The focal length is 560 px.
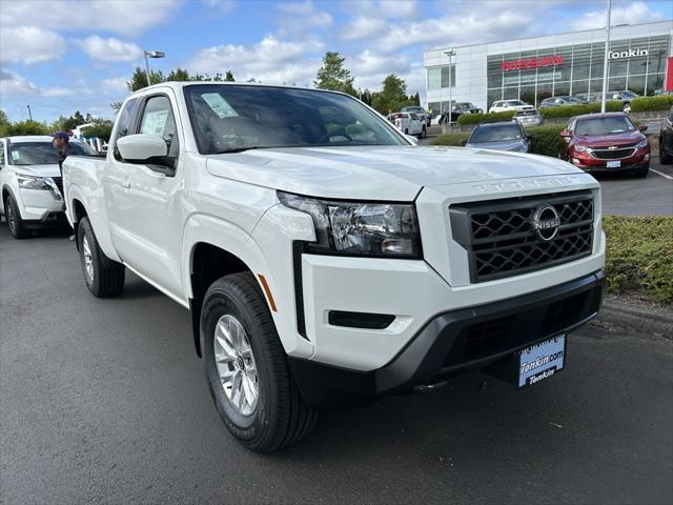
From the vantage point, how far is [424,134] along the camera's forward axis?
33.5 meters

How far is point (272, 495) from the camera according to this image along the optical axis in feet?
8.39

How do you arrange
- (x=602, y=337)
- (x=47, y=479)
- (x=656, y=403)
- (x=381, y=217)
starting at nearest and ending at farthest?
(x=381, y=217) < (x=47, y=479) < (x=656, y=403) < (x=602, y=337)

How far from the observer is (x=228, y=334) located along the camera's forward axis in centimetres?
294

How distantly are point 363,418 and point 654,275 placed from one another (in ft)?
9.44

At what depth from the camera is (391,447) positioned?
289cm

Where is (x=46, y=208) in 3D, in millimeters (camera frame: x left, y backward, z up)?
(5013, -9672, 755)

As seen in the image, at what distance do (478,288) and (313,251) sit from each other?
68 cm

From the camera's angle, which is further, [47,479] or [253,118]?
[253,118]

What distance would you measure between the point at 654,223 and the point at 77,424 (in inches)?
236

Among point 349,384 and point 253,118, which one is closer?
point 349,384

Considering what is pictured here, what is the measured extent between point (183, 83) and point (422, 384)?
2.62 meters

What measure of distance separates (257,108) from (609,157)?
1085 centimetres

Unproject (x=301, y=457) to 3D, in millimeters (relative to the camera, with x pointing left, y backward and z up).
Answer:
(178, -2832, -1036)

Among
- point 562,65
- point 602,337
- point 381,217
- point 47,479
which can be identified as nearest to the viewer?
point 381,217

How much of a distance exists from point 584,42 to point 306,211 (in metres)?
57.4

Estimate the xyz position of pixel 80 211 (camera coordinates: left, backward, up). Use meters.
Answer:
(2.71, -5.91, 0.43)

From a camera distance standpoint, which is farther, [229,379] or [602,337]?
[602,337]

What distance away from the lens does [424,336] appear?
2.16 meters

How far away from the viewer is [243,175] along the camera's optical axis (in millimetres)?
2680

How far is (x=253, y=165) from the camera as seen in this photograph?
8.92 feet

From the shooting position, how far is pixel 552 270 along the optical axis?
2.51m

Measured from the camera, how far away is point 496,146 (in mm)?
13148
